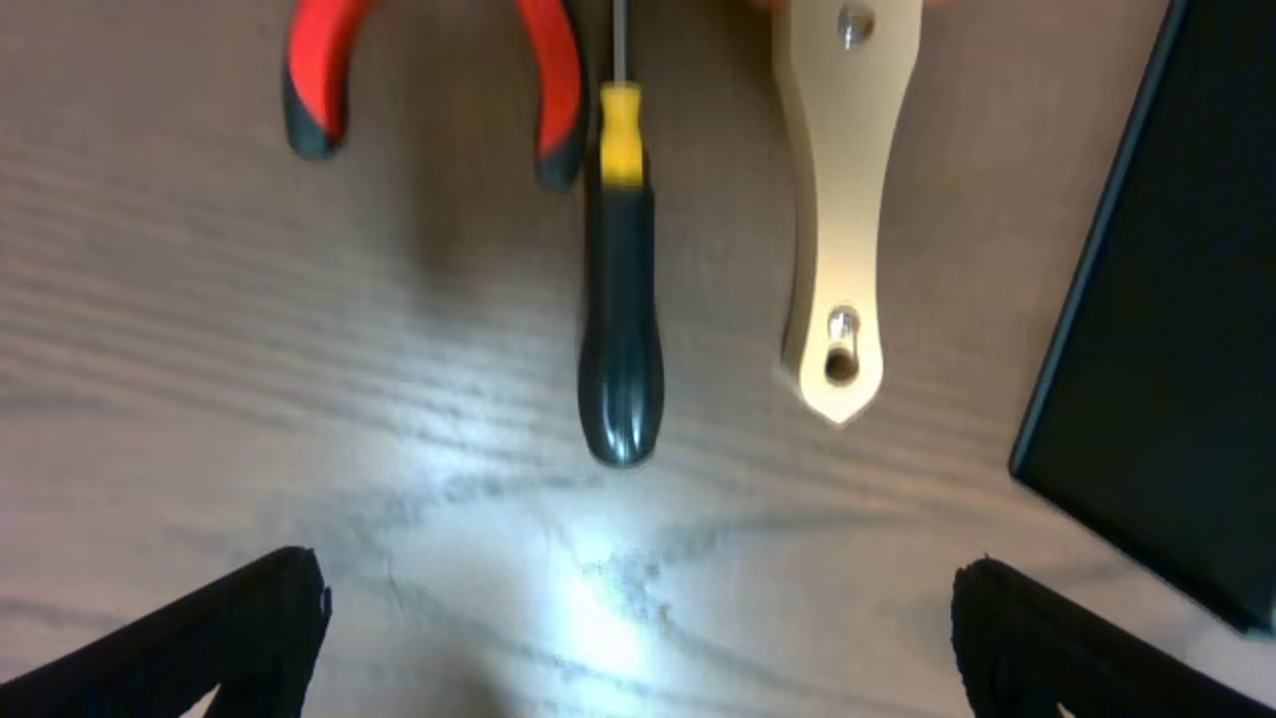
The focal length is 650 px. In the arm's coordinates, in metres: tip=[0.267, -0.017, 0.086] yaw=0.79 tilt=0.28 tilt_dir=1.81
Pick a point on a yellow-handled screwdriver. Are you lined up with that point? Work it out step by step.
Yellow-handled screwdriver: pixel (623, 361)
Going straight down, the gripper lands at: (597, 422)
Gap right in the picture: about 0.006 m
Gap up in the picture: about 0.016 m
Picture right, in the arm's axes = (cos(yaw), sin(yaw)) = (cos(0.79), sin(0.79)) = (0.704, 0.710)
Picture up, in the arm's axes = (-sin(yaw), cos(yaw)) = (-0.710, 0.704)
Move = gap right * picture right + gap up * picture up = 0.006 * (0.704, 0.710) + 0.016 * (-0.710, 0.704) = (-0.007, 0.016) m
New position = tip + move = (0.267, -0.017) + (-0.007, 0.016) = (0.260, -0.001) m
Distance to move = sqrt((-0.007)^2 + 0.016^2) = 0.017 m
Lined up (within 0.02 m)? 0.017 < 0.02, so yes
